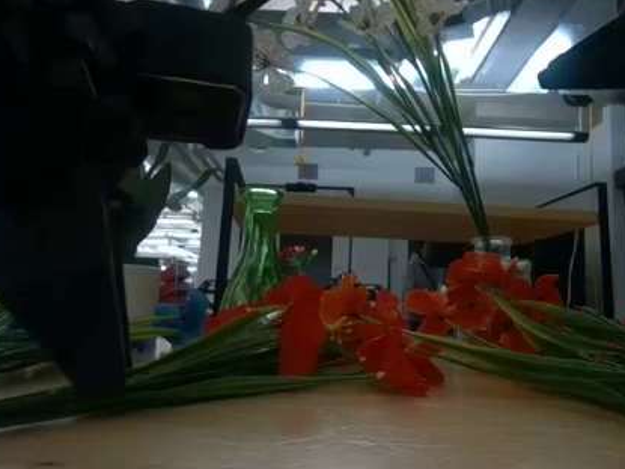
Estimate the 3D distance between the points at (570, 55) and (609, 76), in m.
0.024
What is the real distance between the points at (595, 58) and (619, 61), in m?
0.012
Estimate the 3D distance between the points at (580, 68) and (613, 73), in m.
0.017
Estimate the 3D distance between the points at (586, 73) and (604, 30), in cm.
2.2
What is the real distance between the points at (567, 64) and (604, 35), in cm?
2.1
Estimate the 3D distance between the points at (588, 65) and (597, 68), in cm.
0.5
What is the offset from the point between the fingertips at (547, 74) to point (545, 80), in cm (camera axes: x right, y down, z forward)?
0.5, -0.1, 1.4
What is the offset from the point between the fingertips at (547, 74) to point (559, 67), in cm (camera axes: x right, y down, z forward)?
-0.1, 0.3, -1.9
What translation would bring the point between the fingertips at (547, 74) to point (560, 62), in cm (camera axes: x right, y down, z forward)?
-0.1, 0.1, -2.0
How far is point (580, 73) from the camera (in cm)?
27.0
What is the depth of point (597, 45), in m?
0.263
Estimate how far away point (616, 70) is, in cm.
26.2
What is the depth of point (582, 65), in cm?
26.9
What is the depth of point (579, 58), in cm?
26.8
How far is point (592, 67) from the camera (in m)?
0.267
